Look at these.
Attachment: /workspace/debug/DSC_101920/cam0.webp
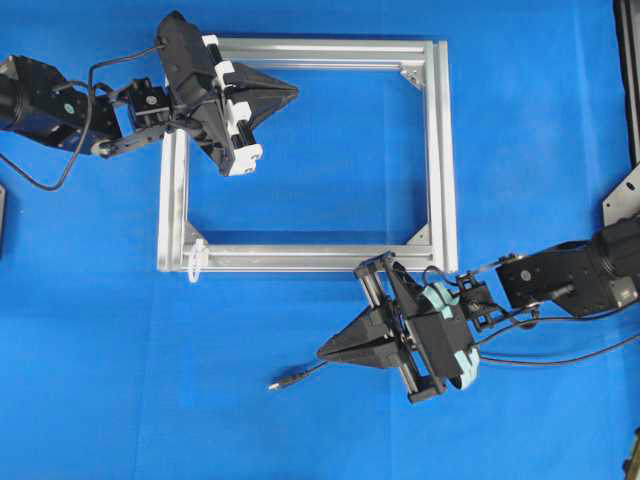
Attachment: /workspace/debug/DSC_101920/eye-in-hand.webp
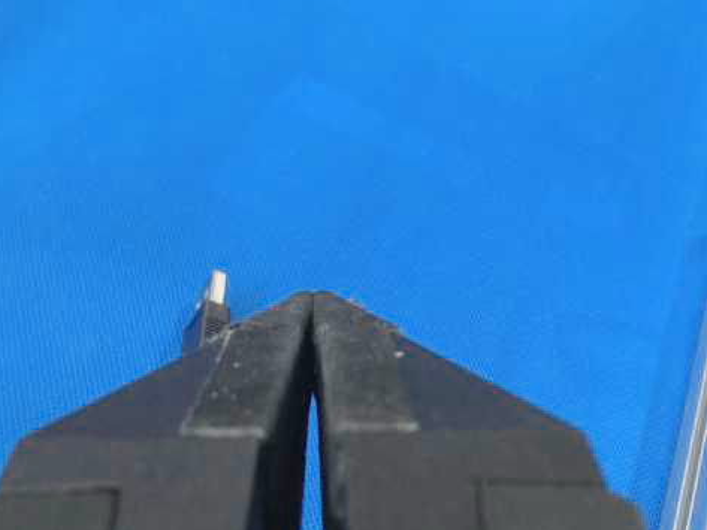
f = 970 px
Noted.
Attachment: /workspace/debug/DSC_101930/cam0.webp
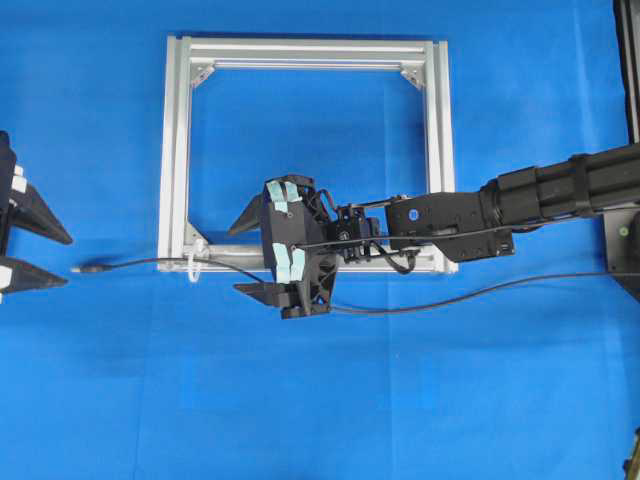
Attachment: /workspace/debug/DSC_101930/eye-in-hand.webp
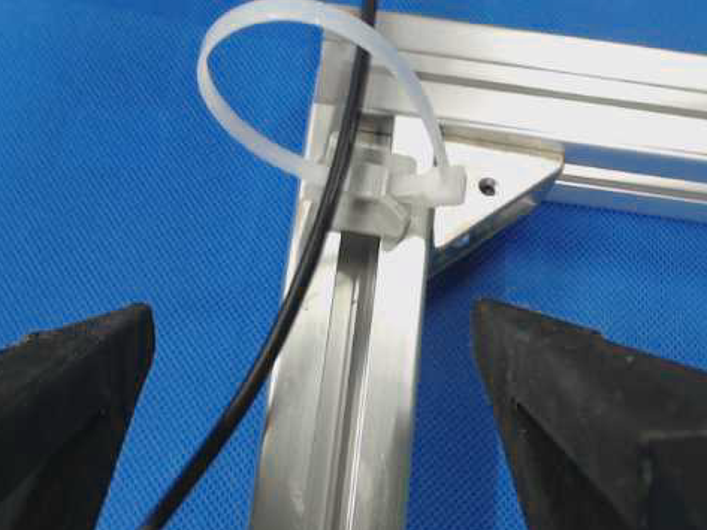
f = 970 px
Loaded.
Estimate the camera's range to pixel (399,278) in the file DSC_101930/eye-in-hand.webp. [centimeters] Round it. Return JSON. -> {"answer_cm": 20}
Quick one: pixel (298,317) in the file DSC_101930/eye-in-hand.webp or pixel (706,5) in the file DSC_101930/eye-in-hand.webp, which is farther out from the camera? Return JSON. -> {"answer": "pixel (706,5) in the file DSC_101930/eye-in-hand.webp"}
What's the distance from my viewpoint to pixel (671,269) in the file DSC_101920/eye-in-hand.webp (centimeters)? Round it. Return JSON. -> {"answer_cm": 33}
